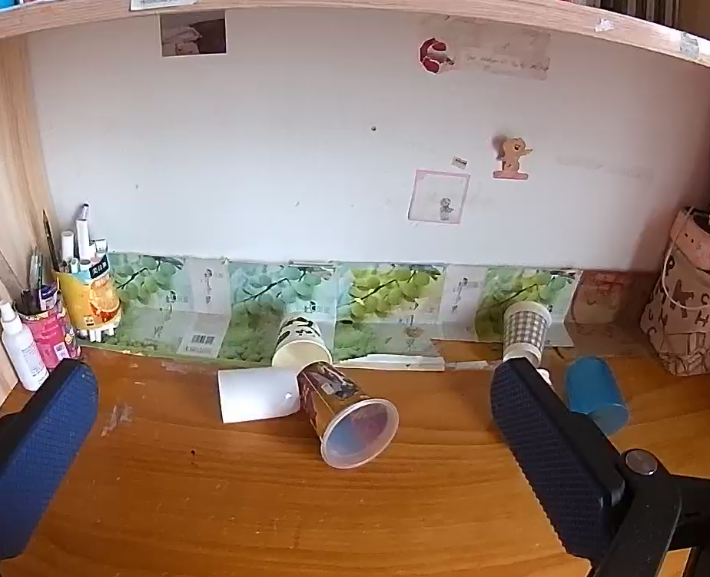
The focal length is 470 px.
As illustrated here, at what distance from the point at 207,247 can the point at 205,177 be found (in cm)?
10.5

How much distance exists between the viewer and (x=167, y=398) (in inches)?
21.56

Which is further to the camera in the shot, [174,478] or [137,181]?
[137,181]

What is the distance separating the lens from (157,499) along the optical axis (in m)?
0.428

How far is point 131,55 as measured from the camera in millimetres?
479

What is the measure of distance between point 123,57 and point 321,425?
49.1 centimetres

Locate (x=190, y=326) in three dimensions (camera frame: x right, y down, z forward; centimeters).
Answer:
(-24.1, 5.9, 66.7)

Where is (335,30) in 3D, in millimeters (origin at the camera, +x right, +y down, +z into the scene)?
(-16, -290, 478)

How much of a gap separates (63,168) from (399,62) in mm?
480

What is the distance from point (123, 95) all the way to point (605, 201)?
0.673 meters

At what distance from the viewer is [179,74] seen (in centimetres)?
49.8

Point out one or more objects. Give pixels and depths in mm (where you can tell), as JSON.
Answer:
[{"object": "blue cup", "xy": [596, 394], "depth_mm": 515}, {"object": "white paper cup", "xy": [258, 394], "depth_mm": 513}, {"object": "wooden desk", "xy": [289, 544], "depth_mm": 408}, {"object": "clear printed plastic cup", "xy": [346, 409]}, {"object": "pen holder", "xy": [89, 294], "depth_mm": 560}, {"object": "checked cup", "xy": [523, 329], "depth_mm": 616}]

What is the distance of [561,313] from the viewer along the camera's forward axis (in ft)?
2.302

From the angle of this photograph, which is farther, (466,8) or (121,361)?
(121,361)

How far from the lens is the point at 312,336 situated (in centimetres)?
57.4

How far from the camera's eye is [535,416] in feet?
0.306

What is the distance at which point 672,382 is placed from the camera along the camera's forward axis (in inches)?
23.53

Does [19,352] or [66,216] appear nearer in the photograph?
[19,352]
